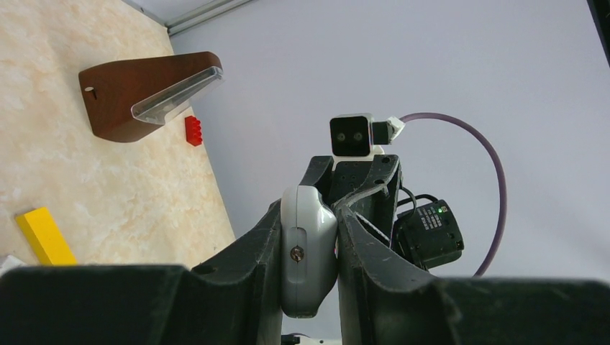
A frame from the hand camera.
farther from camera: the surface at (403, 266) or the surface at (278, 138)? Tell me briefly.
The surface at (278, 138), I'd say.
How far away from the viewer does the surface at (366, 98) sit? Tell me briefly.
761mm.
Calculate the distance from the surface at (403, 266) to the surface at (77, 98). Tell me briefly.
Close to 529mm.
